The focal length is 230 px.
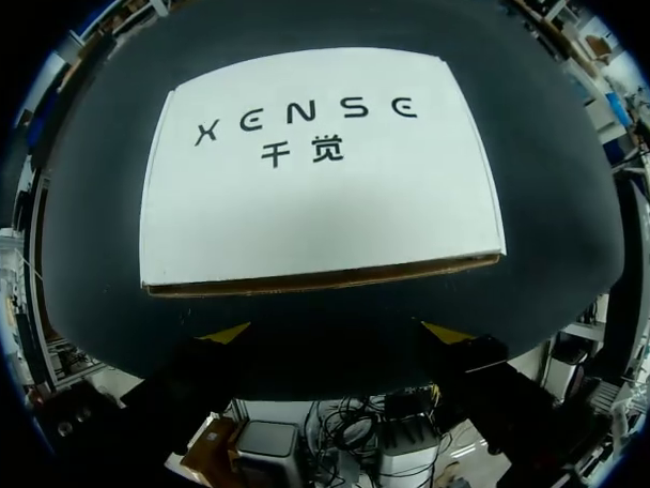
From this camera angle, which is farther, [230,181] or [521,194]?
[521,194]

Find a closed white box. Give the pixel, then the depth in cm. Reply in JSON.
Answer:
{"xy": [321, 178], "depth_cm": 9.4}

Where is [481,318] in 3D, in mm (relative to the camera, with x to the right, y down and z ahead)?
(111, 53, 126)

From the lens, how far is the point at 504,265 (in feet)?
0.422

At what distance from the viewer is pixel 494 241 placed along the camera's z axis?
0.297 feet

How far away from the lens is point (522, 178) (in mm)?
135

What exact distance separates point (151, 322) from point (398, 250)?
18.6 centimetres

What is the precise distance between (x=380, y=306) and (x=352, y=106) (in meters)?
0.113

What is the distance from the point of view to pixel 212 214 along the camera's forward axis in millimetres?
94

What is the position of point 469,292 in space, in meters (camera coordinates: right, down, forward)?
(0.098, 0.033, 0.128)

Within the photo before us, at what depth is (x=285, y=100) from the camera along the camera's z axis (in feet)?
0.320

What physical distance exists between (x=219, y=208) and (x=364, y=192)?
65mm

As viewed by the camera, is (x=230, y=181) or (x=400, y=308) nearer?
(x=230, y=181)

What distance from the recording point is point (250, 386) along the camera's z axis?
0.127m

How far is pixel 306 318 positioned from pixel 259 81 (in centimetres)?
14.2

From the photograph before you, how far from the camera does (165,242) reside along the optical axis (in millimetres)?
94

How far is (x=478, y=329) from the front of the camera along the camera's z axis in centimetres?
12.5

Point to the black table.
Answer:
[540,146]
